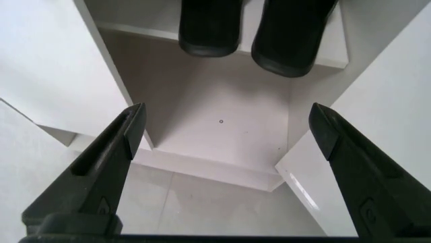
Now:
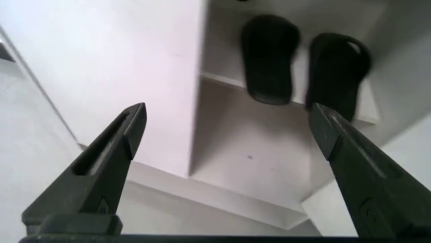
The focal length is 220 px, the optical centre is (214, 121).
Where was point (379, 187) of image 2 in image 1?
on the gripper
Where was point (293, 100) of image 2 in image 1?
[241, 49]
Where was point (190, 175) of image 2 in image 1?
[155, 146]
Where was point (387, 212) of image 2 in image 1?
on the gripper
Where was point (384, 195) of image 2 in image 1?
on the gripper
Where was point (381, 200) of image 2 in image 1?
on the gripper
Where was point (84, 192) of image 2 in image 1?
on the gripper
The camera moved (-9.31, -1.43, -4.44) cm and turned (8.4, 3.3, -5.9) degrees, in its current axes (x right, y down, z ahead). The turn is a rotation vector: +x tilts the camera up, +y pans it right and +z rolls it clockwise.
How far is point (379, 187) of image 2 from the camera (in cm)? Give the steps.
In image 1: it moves with the camera, so can't triangulate
Depth by eye ≈ 7.2 cm
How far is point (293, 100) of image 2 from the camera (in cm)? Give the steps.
In image 1: (241, 49)
Lens distortion: small
With the camera's turn undone = (241, 49) rotated by (-8.4, -3.3, 5.9) degrees = (233, 86)
Shift in x = 233 − 293 = -60 px
Pixels from centre = 233 − 214 = 19 px
Depth = (focal length × move right − pixels from centre × move ahead) / shift = (220 × (-9.31) − 19 × (-4.44)) / (-60) = (-2048.2 − (-84.36)) / (-60) = -1963.84 / (-60) = 32.7 cm
